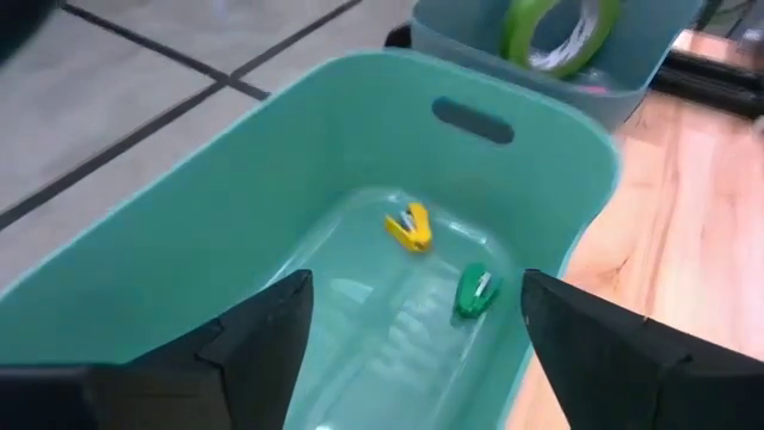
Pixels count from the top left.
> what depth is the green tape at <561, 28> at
43.6 centimeters.
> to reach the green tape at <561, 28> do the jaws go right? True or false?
True.
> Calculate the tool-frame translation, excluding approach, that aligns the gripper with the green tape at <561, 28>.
19.0 centimeters to the right, then 11.1 centimeters up.
